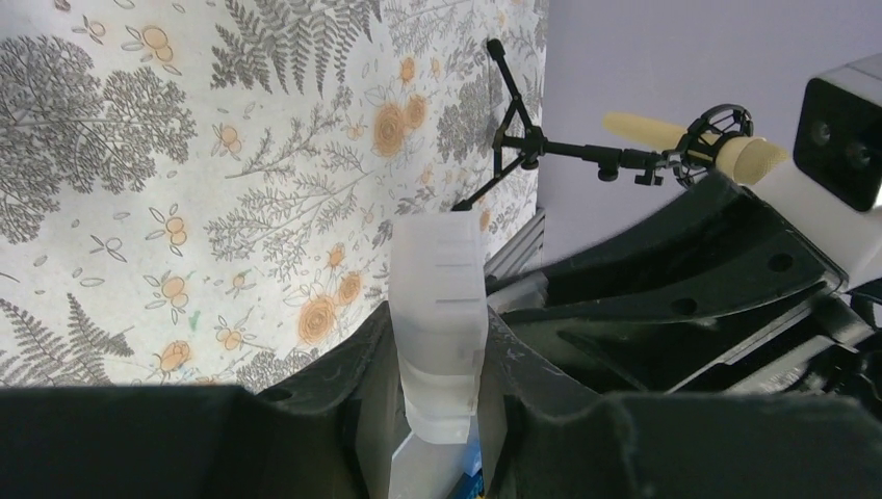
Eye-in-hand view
**In the real world, how wide is the bottle in cm?**
2.4cm

**At what distance from the camera does the bottle appear in cm?**
11.7cm

